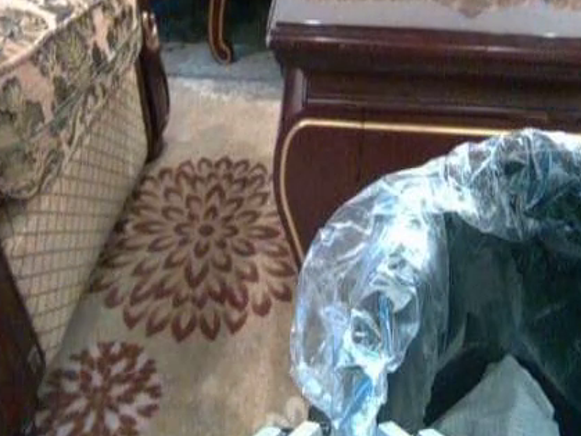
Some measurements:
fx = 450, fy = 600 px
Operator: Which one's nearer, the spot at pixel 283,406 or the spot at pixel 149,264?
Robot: Closer: the spot at pixel 283,406
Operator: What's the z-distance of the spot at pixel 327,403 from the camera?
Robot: Depth: 161 mm.
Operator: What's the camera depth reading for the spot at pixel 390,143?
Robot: The spot at pixel 390,143 sits about 610 mm away.
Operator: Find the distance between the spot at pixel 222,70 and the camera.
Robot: 1786 mm from the camera.
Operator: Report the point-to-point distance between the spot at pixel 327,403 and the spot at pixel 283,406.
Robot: Approximately 667 mm.
